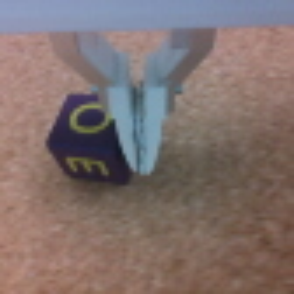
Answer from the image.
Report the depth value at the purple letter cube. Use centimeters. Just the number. 17
